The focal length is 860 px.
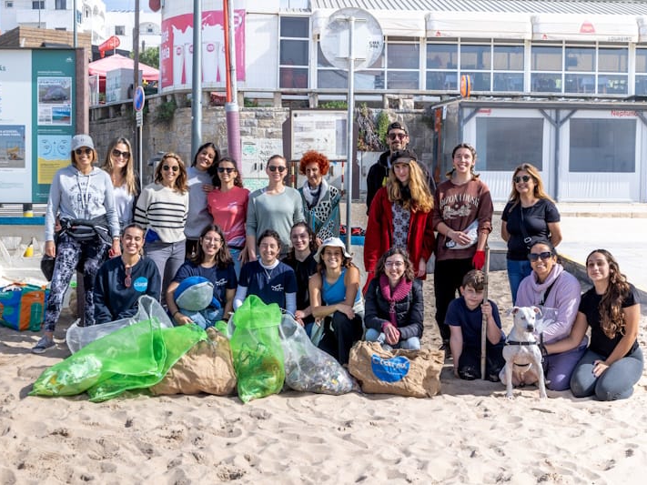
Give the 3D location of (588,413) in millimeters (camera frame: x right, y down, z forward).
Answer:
(1600, 1034, 5223)

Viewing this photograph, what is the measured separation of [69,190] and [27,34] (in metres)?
34.0

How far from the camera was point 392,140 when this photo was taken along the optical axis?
22.2 feet

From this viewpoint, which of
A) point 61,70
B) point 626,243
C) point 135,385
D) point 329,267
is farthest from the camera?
point 626,243

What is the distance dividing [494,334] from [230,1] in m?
6.80

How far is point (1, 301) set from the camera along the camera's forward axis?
23.8 feet

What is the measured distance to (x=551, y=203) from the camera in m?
6.38

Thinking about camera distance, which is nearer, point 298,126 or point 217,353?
point 217,353

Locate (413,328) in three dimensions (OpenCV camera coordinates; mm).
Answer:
(638, 606, 6108)

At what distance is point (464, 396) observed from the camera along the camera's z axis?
5.58 meters

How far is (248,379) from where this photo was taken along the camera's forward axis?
5.53 metres

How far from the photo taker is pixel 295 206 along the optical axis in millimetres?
6775

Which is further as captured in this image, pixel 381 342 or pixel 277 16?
pixel 277 16

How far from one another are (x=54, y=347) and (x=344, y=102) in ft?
62.7

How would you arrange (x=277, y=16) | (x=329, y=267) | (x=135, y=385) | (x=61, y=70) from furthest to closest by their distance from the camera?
(x=277, y=16) → (x=61, y=70) → (x=329, y=267) → (x=135, y=385)

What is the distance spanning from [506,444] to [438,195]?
2.41m

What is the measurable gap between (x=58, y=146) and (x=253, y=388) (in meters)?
4.32

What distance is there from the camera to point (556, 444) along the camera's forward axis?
15.2 ft

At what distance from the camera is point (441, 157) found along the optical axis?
2428cm

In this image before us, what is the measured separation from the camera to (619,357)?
5.69 metres

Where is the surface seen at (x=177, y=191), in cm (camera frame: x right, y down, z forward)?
(-115, -40, 677)

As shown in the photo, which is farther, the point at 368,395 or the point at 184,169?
the point at 184,169

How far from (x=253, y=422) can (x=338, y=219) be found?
8.26 ft
